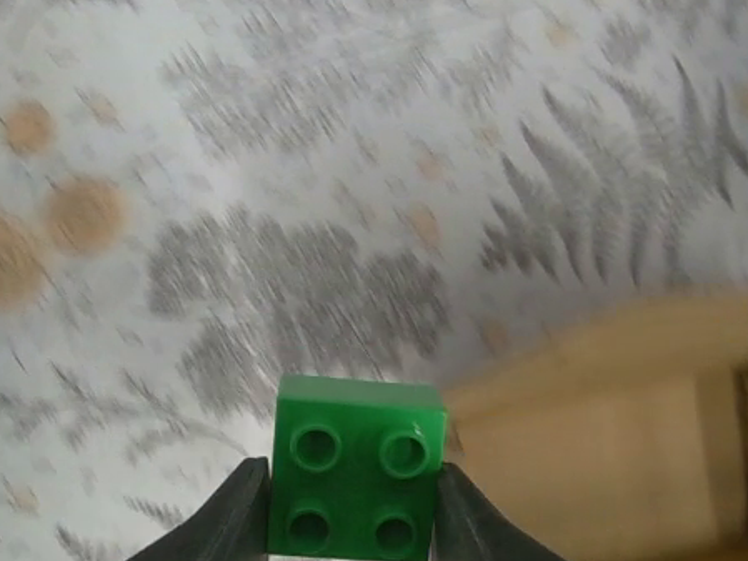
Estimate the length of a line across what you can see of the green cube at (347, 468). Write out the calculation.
Real size ~ 3.0 cm
Edge pixels: (274, 463), (436, 476)
Size in pixels = sqrt((436 - 274)**2 + (476 - 463)**2) = 163 px
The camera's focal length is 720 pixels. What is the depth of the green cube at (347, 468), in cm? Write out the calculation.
Distance = focal length * real size / size in pixels = 720 * 3.0 / 163 = 13.3 cm
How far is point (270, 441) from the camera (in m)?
0.309
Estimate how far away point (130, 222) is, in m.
0.289
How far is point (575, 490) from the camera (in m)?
0.345
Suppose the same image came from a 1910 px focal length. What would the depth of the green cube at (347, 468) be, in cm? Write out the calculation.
Distance = focal length * real size / size in pixels = 1910 * 3.0 / 163 = 35.2 cm
